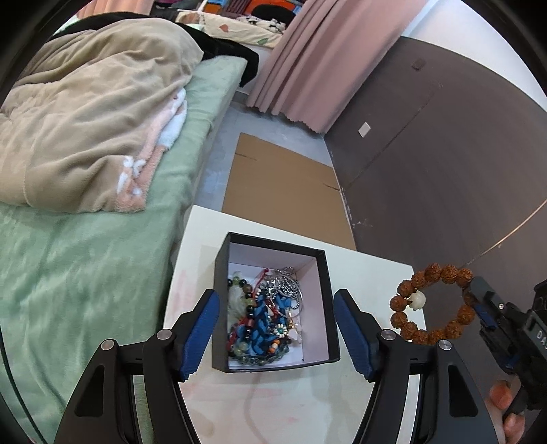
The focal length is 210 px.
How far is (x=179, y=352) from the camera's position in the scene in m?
0.063

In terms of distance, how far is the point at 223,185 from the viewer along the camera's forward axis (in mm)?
884

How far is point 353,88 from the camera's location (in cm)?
115.2

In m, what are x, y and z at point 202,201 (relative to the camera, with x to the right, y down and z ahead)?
(-0.288, -0.144, 0.798)

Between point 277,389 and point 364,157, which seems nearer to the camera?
point 277,389

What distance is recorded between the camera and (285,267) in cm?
23.9

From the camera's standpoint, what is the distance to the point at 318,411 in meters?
0.174

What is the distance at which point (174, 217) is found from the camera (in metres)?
0.242

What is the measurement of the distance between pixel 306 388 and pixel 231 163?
98.7 centimetres

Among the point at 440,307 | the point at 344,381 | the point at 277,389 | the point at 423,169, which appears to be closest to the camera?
the point at 277,389

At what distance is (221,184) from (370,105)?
1110 millimetres

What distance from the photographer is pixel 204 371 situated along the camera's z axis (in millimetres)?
157

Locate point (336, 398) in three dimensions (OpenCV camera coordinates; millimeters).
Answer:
(73, 193, 190)

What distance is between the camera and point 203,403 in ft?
0.455

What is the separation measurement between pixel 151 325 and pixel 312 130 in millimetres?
1790

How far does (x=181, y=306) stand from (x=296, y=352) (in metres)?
0.130

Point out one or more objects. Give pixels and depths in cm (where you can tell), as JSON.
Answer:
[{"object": "black jewelry box", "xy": [327, 301], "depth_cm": 19.7}, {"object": "white worktop", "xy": [362, 273], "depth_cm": 31.4}, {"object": "green bed", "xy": [85, 260]}, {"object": "brown bead bracelet", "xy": [432, 304]}]

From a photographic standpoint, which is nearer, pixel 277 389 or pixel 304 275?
pixel 277 389
